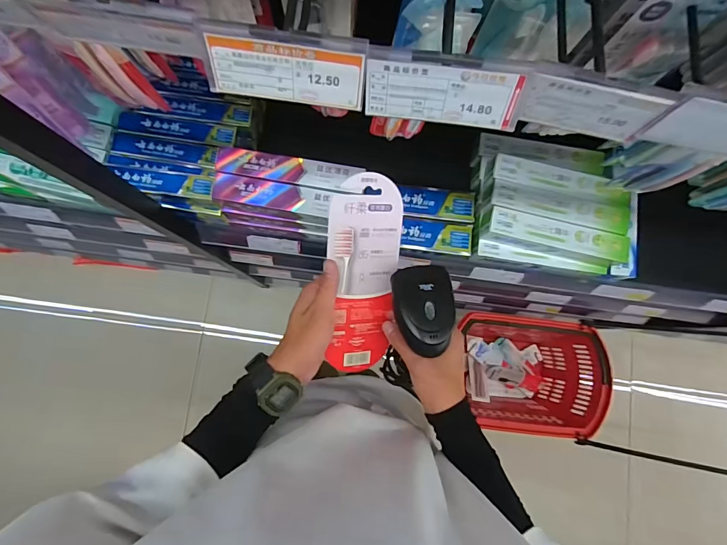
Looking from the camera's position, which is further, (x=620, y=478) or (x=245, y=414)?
(x=620, y=478)

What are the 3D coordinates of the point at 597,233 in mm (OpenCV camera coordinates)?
(370, -62, 632)

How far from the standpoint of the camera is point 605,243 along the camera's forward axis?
2.080ft

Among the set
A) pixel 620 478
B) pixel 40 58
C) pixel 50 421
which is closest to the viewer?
pixel 40 58

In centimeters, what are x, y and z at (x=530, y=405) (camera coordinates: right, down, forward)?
(54.6, 43.5, 130.6)

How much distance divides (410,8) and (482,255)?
0.46 m

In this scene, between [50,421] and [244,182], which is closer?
[244,182]

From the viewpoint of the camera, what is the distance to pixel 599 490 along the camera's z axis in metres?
1.55

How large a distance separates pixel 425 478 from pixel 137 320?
5.808 feet

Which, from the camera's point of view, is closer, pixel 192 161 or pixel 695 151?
pixel 695 151

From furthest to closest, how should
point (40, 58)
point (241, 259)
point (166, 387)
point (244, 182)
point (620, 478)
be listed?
point (166, 387) → point (620, 478) → point (241, 259) → point (244, 182) → point (40, 58)

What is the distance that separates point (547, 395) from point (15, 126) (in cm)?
145.3

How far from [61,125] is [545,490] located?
2.05m

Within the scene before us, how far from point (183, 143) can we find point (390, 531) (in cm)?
60.6

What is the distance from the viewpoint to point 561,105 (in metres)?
0.26

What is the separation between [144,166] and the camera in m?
0.62

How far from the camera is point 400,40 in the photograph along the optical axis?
12.54 inches

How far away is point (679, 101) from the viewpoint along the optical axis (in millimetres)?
242

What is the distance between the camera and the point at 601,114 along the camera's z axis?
0.862 feet

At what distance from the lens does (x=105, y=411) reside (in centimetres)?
181.7

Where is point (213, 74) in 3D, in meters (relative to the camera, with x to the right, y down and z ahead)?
(-0.096, -0.127, 0.256)

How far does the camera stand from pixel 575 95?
248 mm

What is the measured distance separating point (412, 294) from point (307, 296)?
4.22 inches
